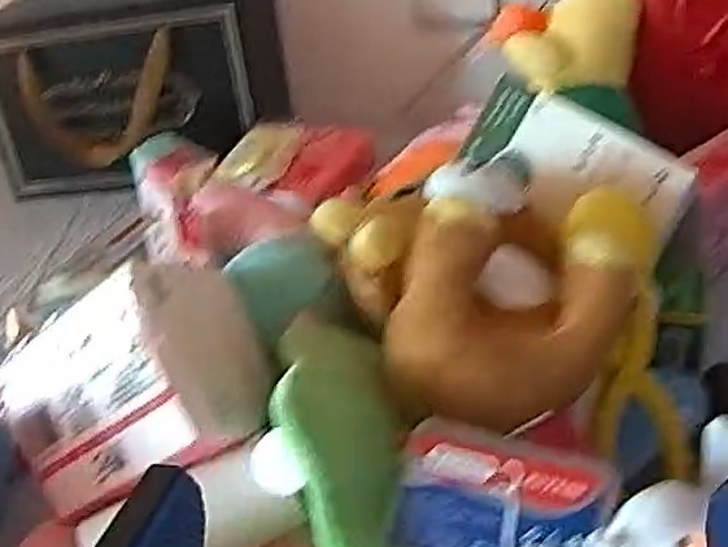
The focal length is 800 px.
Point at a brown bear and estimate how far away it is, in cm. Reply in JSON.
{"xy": [504, 308], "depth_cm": 33.0}
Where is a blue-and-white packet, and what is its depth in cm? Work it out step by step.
Location: (495, 517)
Edges: (400, 483), (596, 538)
Span in pixels = √((596 - 400)² + (538 - 483)²) = 204 px
Actual span ≈ 7.8 cm
Distance = focal length · actual span / span in pixels = 800 · 7.8 / 204 = 30.6 cm
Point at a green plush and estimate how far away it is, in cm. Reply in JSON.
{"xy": [373, 494], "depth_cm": 30.2}
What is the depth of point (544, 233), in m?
0.396
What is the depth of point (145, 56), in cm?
61.3
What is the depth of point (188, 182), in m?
0.577
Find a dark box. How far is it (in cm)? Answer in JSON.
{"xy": [133, 69], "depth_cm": 62.0}
